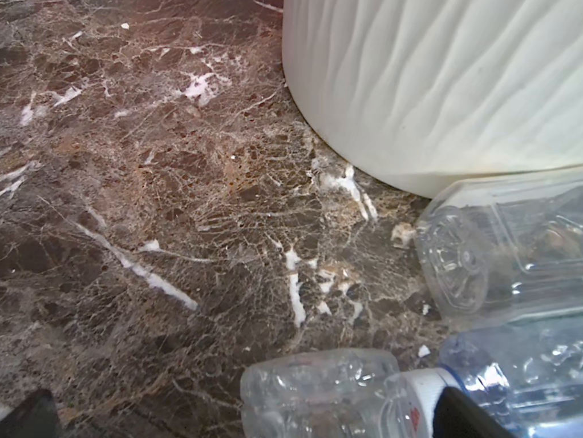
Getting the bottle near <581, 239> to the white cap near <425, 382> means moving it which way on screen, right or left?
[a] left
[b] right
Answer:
a
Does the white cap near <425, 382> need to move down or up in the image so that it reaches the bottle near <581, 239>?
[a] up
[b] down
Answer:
a
